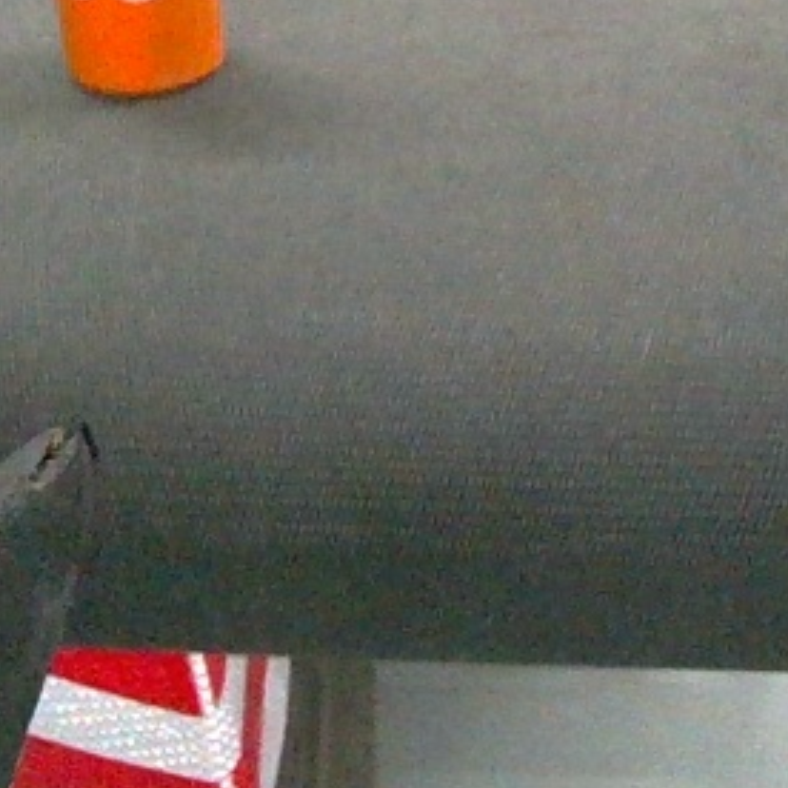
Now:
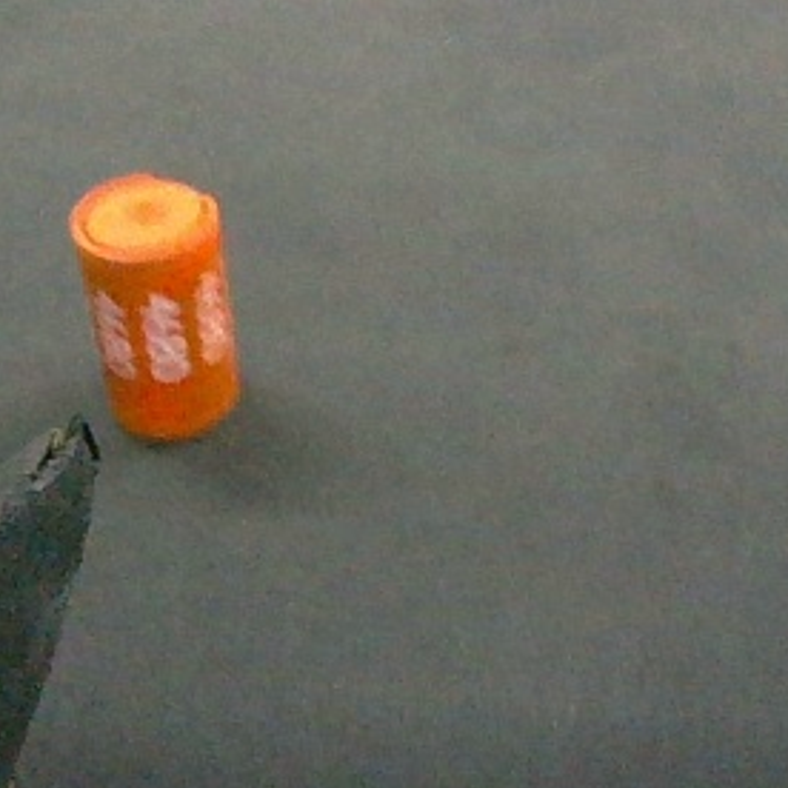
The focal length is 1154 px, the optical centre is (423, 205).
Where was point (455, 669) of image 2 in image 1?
[491, 293]
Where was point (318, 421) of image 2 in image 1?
[320, 82]
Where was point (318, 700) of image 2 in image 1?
[311, 319]
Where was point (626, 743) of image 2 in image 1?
[719, 372]
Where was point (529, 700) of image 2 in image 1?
[589, 325]
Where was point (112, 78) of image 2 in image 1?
out of view
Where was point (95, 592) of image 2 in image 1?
[31, 213]
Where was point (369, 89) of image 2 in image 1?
out of view
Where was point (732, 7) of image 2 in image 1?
out of view
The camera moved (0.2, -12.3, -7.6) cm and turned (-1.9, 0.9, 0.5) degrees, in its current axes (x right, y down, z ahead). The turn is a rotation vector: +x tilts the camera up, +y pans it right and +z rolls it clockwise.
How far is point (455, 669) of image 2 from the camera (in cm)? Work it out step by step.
Same point in image 1: (491, 293)
Lens distortion: small
Without the rotation = (491, 293) rotated by (1.9, -0.9, -0.5) degrees = (473, 254)
Shift in y = 254 - 669 = -415 px
Pixels from centre = 254 - 205 = 49 px
Depth = (focal length * move down - pixels from centre * move ahead) / shift = (1154 * (-12.3) - 49 * (-7.6)) / (-415) = (-14194.2 - (-372.4)) / (-415) = -13821.8 / (-415) = 33.3 cm
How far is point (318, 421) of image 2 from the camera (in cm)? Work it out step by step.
Same point in image 1: (320, 82)
Lens distortion: small
Without the rotation = (320, 82) rotated by (1.9, -0.9, -0.5) degrees = (300, 44)
Shift in y = 44 - 421 = -377 px
Pixels from centre = 44 - 205 = -161 px
Depth = (focal length * move down - pixels from centre * move ahead) / shift = (1154 * (-12.3) - (-161) * (-7.6)) / (-377) = (-14194.2 - 1223.6) / (-377) = -15417.8 / (-377) = 40.9 cm
